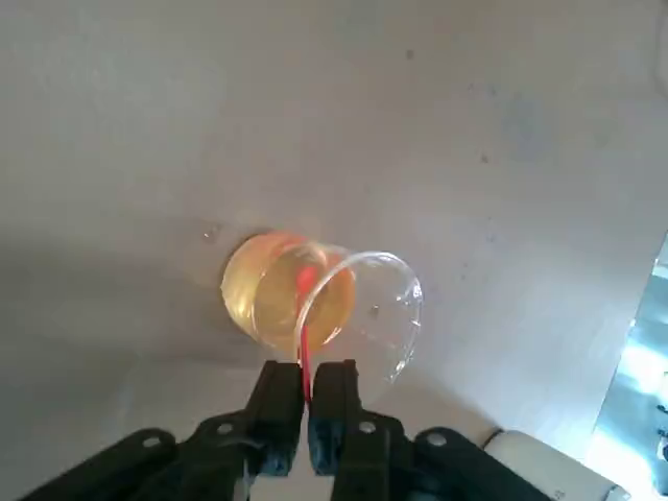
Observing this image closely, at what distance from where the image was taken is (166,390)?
0.788 feet

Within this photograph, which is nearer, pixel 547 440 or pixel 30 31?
pixel 30 31

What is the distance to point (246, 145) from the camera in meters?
0.24

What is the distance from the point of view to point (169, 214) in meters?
0.22

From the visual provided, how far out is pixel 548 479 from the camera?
0.41 m

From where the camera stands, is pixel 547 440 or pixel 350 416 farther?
pixel 547 440

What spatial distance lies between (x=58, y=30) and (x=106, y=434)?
207mm

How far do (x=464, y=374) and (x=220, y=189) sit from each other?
12.51 inches

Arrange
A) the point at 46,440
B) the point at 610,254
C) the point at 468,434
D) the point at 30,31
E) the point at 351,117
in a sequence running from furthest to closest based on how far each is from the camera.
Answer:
1. the point at 610,254
2. the point at 468,434
3. the point at 351,117
4. the point at 46,440
5. the point at 30,31

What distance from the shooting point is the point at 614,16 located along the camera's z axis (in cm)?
44.7

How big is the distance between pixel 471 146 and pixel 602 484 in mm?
356

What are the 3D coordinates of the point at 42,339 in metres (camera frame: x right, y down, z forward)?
(-0.146, 0.042, 0.198)

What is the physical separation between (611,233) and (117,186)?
2.005ft

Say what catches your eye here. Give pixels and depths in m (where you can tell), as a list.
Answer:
- solution (273,293): 0.216 m
- measuring cup (334,314): 0.245 m
- thin red rod (305,350)

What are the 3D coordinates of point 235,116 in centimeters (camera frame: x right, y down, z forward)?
(-5.8, -8.0, 23.1)

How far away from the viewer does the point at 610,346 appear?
646 mm

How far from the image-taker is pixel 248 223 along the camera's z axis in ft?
0.82

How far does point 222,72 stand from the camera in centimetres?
22.2
